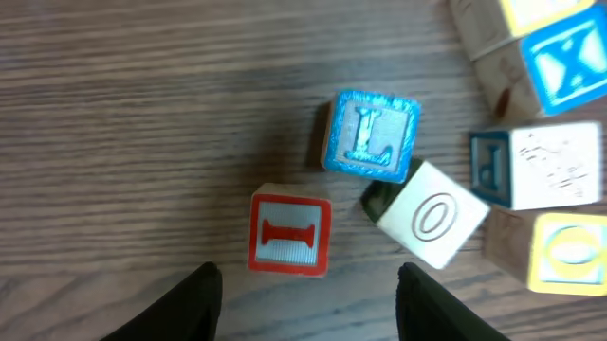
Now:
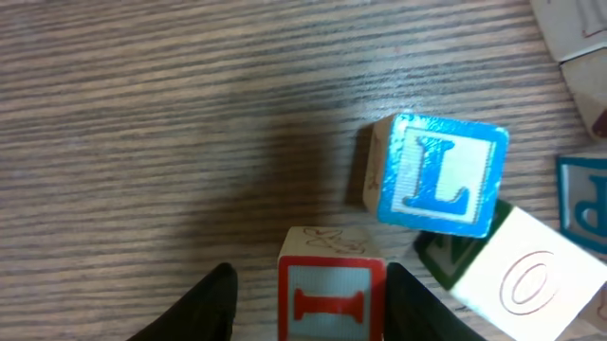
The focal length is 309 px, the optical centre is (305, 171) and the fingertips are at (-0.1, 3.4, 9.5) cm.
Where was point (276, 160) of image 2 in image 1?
[252, 129]
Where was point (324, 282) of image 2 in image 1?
[286, 216]
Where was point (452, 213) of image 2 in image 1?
[380, 164]
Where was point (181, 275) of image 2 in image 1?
[170, 222]
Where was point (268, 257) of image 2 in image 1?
[244, 207]
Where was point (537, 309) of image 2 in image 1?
[438, 236]
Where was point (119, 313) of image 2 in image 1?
[116, 253]
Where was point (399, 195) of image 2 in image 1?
[341, 150]
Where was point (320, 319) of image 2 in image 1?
[281, 244]
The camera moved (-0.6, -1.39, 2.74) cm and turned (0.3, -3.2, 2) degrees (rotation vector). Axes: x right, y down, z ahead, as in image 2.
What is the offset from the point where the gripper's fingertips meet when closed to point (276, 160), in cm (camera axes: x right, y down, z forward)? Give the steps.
Match in image 1: (252, 129)
Lens distortion: small
Without the rotation = (252, 129) rotated by (-0.3, 3.2, -2) degrees = (268, 133)
Shift in y = 133 - 160 = -27 px
Pixels from centre = 133 - 171 = -38 px
Depth = (focal length * move down - pixels from centre * move ahead) / shift = (309 * (-1.39) - (-38) * 2.74) / (-27) = (-429.51 - (-104.12)) / (-27) = -325.39 / (-27) = 12.1 cm
Right of the camera = (x - centre x) * depth / focal length = (276 - 305) * 12.1 / 309 = -1.1 cm
Down from the camera = (y - centre y) * depth / focal length = (160 - 171) * 12.1 / 309 = -0.4 cm
Offset = (right, down, depth) - fingertips = (-1.1, -0.4, 12.1) - (-0.1, 3.4, 9.5) = (-1.0, -3.8, 2.6) cm
Between the fingers? no
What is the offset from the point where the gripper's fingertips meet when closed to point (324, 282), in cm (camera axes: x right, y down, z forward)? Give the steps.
Match in image 1: (286, 216)
Lens distortion: small
Without the rotation = (286, 216) rotated by (-0.3, 3.2, -2) degrees = (305, 218)
Shift in y = 218 - 282 = -64 px
Pixels from centre = 218 - 171 = 47 px
Depth = (focal length * move down - pixels from centre * move ahead) / shift = (309 * (-1.39) - 47 * 2.74) / (-64) = (-429.51 - 128.78) / (-64) = -558.29 / (-64) = 8.7 cm
Right of the camera = (x - centre x) * depth / focal length = (324 - 305) * 8.7 / 309 = 0.5 cm
Down from the camera = (y - centre y) * depth / focal length = (282 - 171) * 8.7 / 309 = 3.1 cm
Offset = (right, down, depth) - fingertips = (0.5, 3.1, 8.7) - (-0.1, 3.4, 9.5) = (0.6, -0.3, -0.8) cm
Between the fingers? yes
